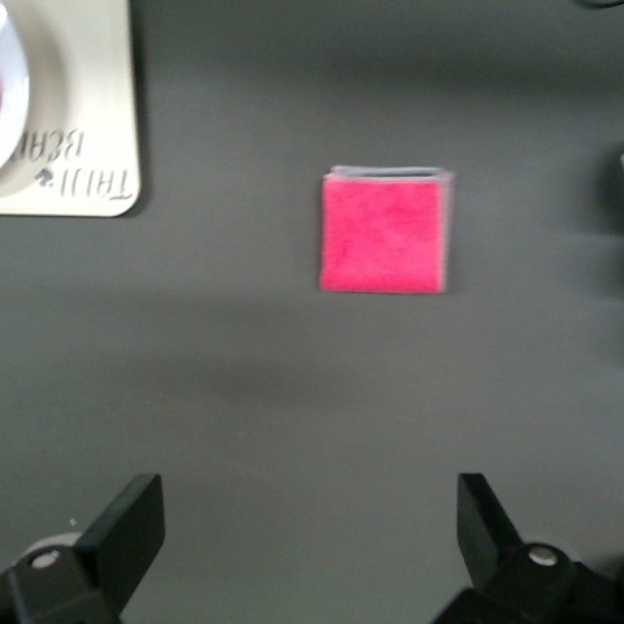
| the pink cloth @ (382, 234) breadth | 123 mm. |
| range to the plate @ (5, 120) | 492 mm. |
